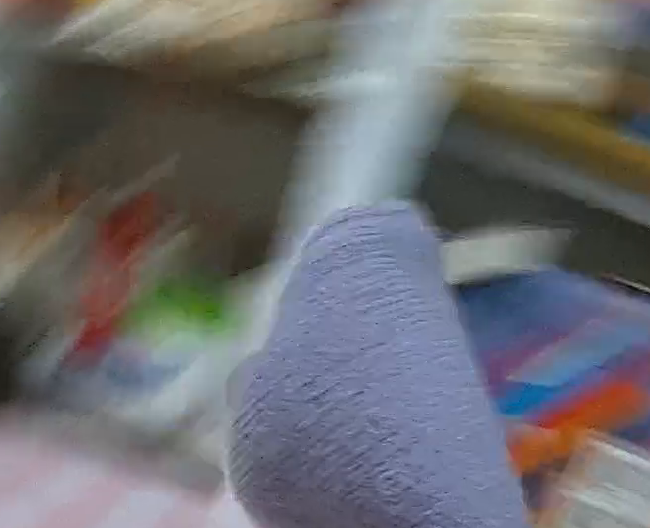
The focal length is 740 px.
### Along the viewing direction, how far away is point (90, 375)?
Roughly 60.6 cm

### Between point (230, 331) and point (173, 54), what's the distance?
Roughly 22.9 cm

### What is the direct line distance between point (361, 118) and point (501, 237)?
Roughly 13.3 cm

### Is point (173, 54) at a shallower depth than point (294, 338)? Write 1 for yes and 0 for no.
0

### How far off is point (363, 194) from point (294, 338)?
Roughly 37.8 cm

